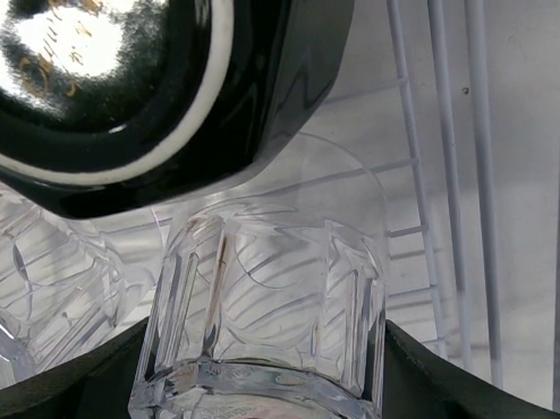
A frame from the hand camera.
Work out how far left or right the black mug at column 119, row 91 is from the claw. Left: 0.6 in.
